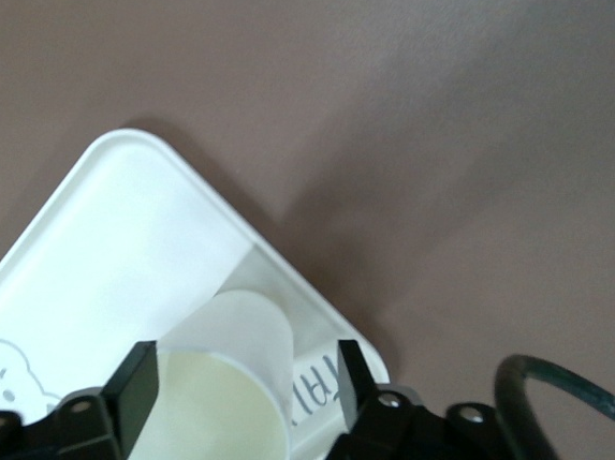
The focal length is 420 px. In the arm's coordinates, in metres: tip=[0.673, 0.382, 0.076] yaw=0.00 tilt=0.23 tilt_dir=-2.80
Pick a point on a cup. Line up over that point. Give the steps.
Cup: at (222, 405)
Where the gripper would land: (246, 355)
Error right in the image: about -0.004 m
Error up in the image: about -0.009 m
Image right, in the arm's axes = (cos(yaw), sin(yaw)) = (cos(0.00), sin(0.00)) = (1.000, 0.000)
Image up, in the arm's axes = (-sin(yaw), cos(yaw)) = (0.000, 1.000)
Move = error right * image right + error up * image up = -0.004 * (1.000, 0.000) + (-0.009) * (0.000, 1.000) = (-0.004, -0.009) m
Goal = tip + move = (0.673, 0.382) + (-0.004, -0.009) = (0.669, 0.373) m
Distance to move = sqrt((-0.004)^2 + (-0.009)^2) = 0.010 m
Already lined up (within 0.02 m)? 0.010 < 0.02, so yes
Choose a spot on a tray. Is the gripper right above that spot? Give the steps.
Tray: at (134, 240)
Where the gripper would land: (246, 355)
Error right in the image: about -0.087 m
Error up in the image: about 0.023 m
Image right, in the arm's axes = (cos(yaw), sin(yaw)) = (cos(0.00), sin(0.00)) = (1.000, 0.000)
Image up, in the arm's axes = (-sin(yaw), cos(yaw)) = (0.000, 1.000)
Move = error right * image right + error up * image up = -0.087 * (1.000, 0.000) + 0.023 * (0.000, 1.000) = (-0.087, 0.023) m
Goal = tip + move = (0.673, 0.382) + (-0.087, 0.023) = (0.586, 0.405) m
Distance to move = sqrt((-0.087)^2 + 0.023^2) = 0.090 m
Lined up (within 0.02 m)? 0.090 >= 0.02, so no
